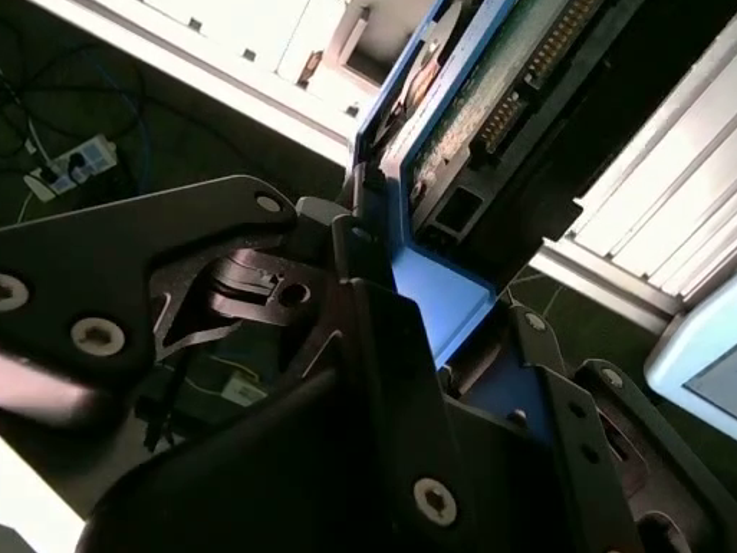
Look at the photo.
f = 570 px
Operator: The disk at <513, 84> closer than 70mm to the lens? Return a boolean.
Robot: false
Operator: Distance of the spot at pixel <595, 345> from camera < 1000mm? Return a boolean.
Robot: false
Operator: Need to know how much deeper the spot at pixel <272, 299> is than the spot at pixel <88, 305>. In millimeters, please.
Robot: about 39mm
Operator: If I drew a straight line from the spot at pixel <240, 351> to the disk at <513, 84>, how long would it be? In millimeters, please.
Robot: about 1545mm
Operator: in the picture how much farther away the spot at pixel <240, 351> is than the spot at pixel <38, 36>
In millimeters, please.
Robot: about 420mm
